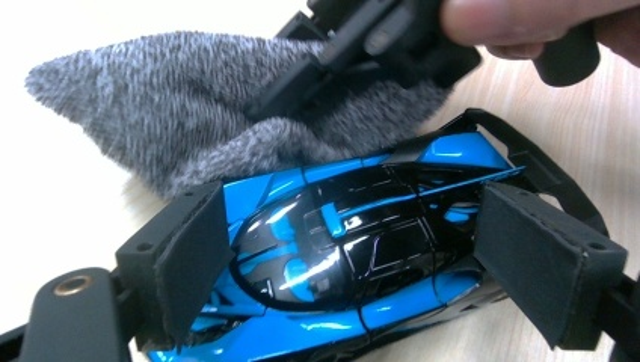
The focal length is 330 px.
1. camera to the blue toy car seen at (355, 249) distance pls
Estimated at 3.6 inches.
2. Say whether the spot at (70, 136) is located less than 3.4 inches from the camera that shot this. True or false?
False
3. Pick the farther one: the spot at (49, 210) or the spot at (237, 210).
That's the spot at (49, 210).
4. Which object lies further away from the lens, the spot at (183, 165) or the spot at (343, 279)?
The spot at (183, 165) lies farther out.
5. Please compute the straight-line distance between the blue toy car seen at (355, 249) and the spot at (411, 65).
Roughly 2.2 inches.
